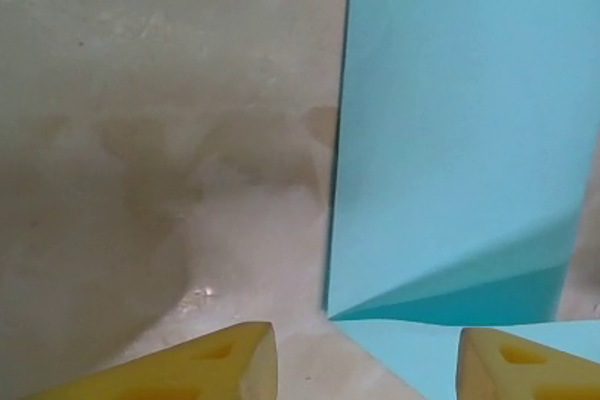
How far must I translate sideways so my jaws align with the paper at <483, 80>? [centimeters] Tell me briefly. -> 2.7 centimetres right, approximately.
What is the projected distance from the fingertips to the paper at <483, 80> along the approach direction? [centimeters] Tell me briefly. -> Approx. 6.1 centimetres.
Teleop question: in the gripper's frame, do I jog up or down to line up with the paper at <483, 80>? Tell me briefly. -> It's up in the gripper's frame.
